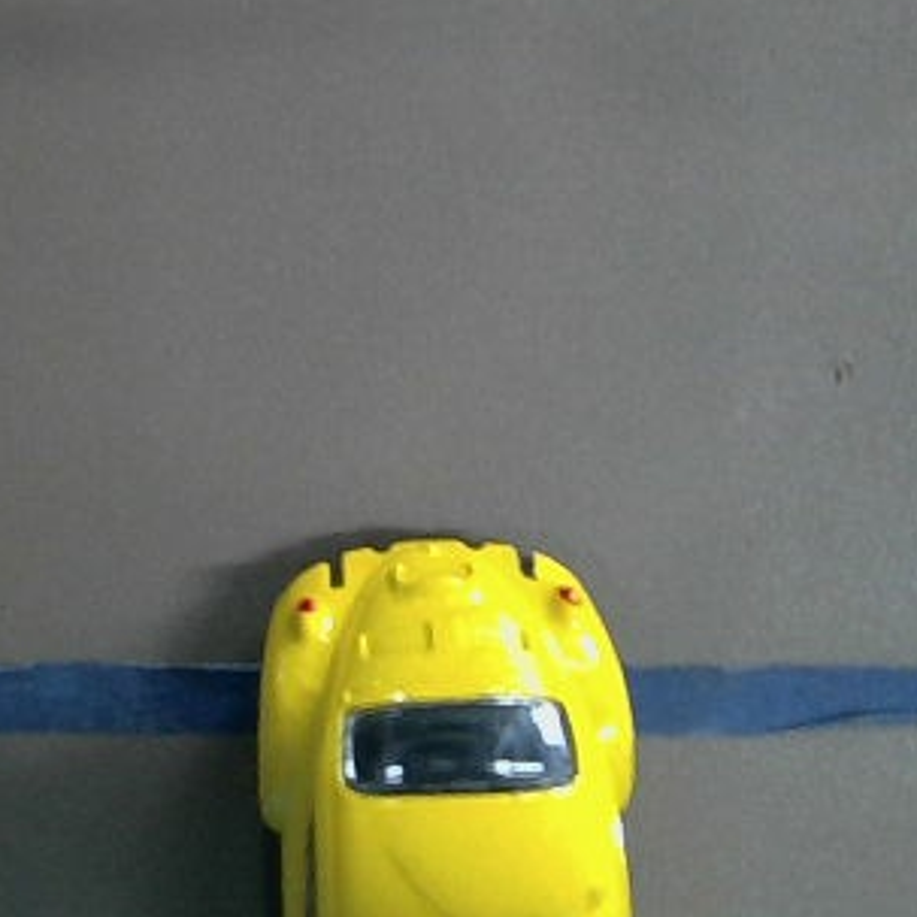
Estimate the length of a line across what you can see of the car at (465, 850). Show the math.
True size ≈ 4.0 cm
Endpoints: (280, 853), (625, 848)
Size in pixels = √((625 − 280)² + (853 − 848)²) = 345 px
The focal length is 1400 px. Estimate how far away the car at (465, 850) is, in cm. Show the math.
Depth = focal length × true size ÷ size in pixels = 1400 × 4.0 ÷ 345 = 16.2 cm
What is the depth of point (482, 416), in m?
0.190
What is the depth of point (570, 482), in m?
0.190
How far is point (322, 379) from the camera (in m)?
0.190
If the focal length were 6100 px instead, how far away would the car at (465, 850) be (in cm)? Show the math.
Depth = focal length × true size ÷ size in pixels = 6100 × 4.0 ÷ 345 = 70.7 cm
